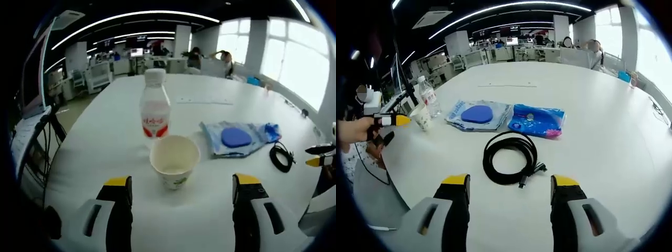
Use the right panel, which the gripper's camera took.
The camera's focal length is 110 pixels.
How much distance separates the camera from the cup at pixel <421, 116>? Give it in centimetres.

Estimated at 28.7 cm.

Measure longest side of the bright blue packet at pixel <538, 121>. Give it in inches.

5.1 in.

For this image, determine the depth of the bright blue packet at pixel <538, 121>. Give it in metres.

Roughly 0.272 m.

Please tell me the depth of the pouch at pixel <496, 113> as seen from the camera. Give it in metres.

About 0.319 m from the camera.

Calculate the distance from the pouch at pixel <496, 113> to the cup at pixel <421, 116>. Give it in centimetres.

Looks like 26.3 cm.

